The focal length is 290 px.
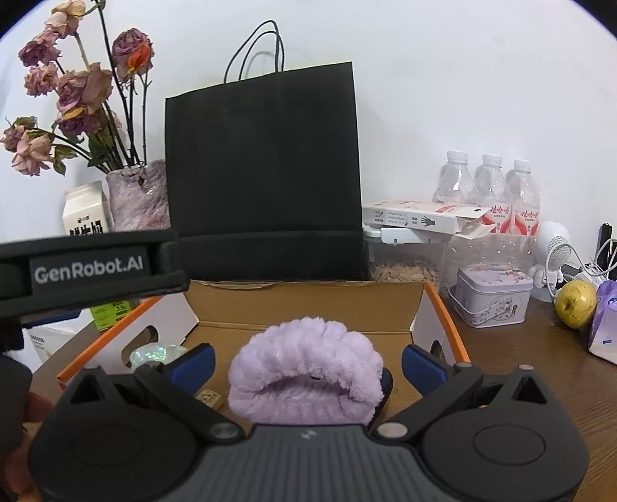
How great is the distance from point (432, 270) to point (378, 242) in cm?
8.2

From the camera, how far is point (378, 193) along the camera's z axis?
1.394ft

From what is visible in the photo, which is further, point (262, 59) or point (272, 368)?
point (262, 59)

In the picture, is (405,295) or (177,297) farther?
(177,297)

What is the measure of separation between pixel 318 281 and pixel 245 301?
99mm

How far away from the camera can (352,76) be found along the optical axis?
10.10 inches

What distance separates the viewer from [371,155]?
1.323 feet

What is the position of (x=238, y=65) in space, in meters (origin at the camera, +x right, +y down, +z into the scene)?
(-0.116, -0.347, 0.362)

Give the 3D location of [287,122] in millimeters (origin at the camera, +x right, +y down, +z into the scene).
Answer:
(-26, -178, 295)

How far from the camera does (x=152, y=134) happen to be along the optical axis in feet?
1.381

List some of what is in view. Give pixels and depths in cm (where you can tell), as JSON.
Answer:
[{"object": "little gold block", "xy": [208, 397]}, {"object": "tin", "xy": [493, 293], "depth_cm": 31.6}, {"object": "purple scrunchie", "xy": [304, 370], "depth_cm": 15.0}, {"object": "yellow-green fruit", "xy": [576, 303]}]

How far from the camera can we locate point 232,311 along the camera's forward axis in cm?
37.5

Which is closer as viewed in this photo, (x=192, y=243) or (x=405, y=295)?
(x=405, y=295)

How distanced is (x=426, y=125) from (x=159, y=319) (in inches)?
18.50

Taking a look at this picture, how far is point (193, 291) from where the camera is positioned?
0.372m

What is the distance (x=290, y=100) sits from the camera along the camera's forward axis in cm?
28.4

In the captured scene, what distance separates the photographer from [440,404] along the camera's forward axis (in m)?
0.065

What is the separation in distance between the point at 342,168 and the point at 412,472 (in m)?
0.305
